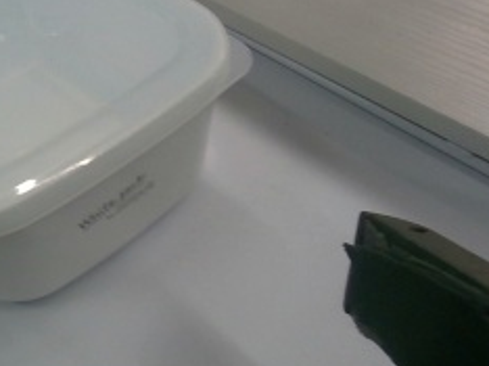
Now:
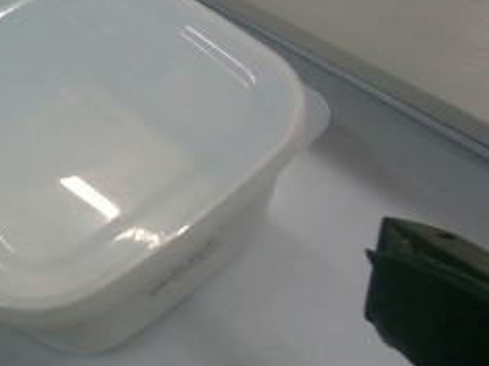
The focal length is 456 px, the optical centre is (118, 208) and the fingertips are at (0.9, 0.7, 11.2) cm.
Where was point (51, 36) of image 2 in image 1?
out of view
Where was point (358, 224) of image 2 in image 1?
[292, 190]
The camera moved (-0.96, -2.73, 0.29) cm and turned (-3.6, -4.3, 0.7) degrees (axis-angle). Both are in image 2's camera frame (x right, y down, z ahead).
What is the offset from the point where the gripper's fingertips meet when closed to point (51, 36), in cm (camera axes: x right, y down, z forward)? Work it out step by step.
Match in image 1: out of view, so can't triangulate
Estimated depth ~ 14.8 cm
Right of the camera = (x - centre x) * depth / focal length = (51 - 118) * 14.8 / 456 = -2.2 cm
Down from the camera = (y - centre y) * depth / focal length = (36 - 208) * 14.8 / 456 = -5.6 cm
From the fingertips = (right, down, depth) - fingertips = (-2.2, -5.6, 14.8) - (0.9, 0.7, 11.2) = (-3.1, -6.3, 3.6) cm
Between the fingers? no
